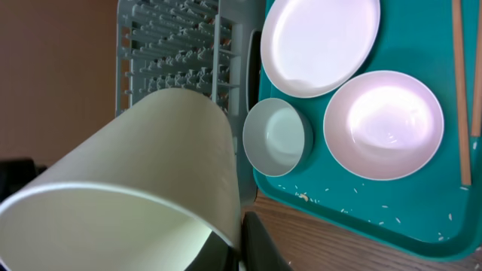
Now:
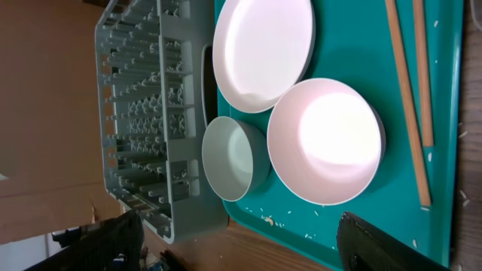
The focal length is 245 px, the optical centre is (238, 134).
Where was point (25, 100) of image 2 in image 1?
[36, 65]
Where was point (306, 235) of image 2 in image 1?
[342, 210]
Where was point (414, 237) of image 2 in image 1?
[450, 212]
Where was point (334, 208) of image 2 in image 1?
[375, 186]
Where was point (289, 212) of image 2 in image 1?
[326, 189]
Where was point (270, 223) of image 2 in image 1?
[305, 199]
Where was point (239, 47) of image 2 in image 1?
[289, 35]
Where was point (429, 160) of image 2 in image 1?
[474, 148]
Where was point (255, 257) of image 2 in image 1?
[283, 230]
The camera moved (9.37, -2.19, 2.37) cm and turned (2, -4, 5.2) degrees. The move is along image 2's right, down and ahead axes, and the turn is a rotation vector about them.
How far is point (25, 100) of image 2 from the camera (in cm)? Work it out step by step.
Match in image 1: (36, 65)
Lens distortion: small
Without the rotation = (36, 65) rotated by (-2, 4, -5.2) degrees = (60, 94)
Shift in x = 60 - 25 = 35 px
Pixels from centre = 60 - 238 = -178 px
Depth = (focal length * move right - pixels from centre * move ahead) / shift = (245 * 9.37 - (-178) * 2.37) / 35 = (2295.65 - (-421.86)) / 35 = 2717.51 / 35 = 77.6 cm
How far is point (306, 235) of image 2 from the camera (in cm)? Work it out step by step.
Match in image 1: (342, 210)
Lens distortion: small
Without the rotation = (342, 210) rotated by (-2, 4, -5.2) degrees = (371, 211)
Shift in x = 371 - 306 = 65 px
Pixels from centre = 371 - 238 = 133 px
Depth = (focal length * move right - pixels from centre * move ahead) / shift = (245 * 9.37 - 133 * 2.37) / 65 = (2295.65 - 315.21) / 65 = 1980.44 / 65 = 30.5 cm
